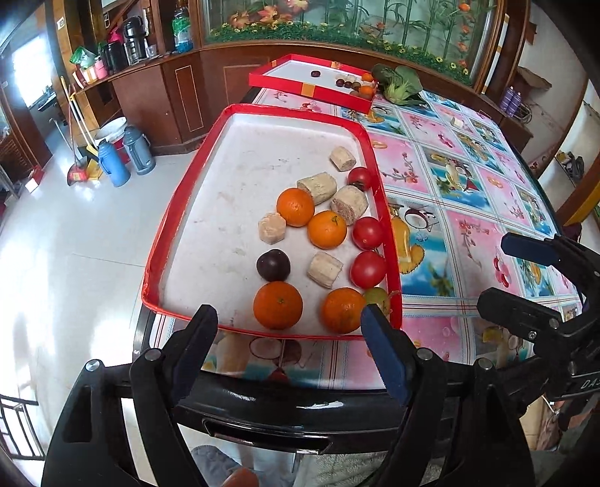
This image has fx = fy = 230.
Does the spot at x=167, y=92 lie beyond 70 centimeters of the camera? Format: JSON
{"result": true}
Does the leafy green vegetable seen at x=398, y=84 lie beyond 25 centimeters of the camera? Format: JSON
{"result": true}
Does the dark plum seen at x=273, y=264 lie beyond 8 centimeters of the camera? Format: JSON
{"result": true}
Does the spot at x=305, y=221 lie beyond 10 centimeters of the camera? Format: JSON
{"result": true}
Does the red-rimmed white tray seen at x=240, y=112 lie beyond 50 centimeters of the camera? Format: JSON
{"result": false}
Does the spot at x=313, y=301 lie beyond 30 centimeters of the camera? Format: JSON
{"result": false}
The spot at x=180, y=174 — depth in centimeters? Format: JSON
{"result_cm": 133.7}
